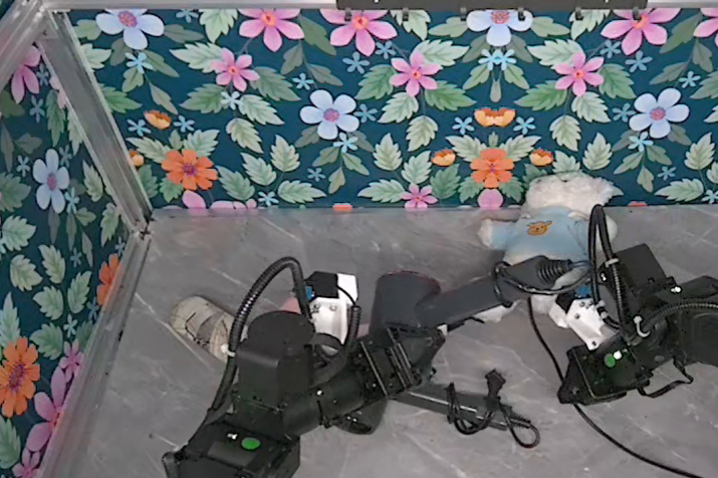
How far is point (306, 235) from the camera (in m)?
1.19
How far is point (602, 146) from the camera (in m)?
1.16
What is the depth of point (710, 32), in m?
1.02
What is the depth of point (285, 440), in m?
0.65
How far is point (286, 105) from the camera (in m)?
1.11
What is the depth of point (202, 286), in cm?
113.2
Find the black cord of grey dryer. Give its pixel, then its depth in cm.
(524, 433), 96.1 cm
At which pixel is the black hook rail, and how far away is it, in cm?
(463, 0), 92.2 cm
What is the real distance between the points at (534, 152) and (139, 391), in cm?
69.0
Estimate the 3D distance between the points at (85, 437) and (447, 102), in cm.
69.1
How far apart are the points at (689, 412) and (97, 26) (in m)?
0.96
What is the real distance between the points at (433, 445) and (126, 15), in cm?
70.7
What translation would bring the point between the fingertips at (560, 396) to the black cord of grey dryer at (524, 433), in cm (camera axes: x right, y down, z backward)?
-4.5, 5.1, -1.8
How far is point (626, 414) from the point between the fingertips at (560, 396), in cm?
11.1
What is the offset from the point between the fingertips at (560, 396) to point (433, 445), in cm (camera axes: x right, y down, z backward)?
-16.4, 6.8, -2.1
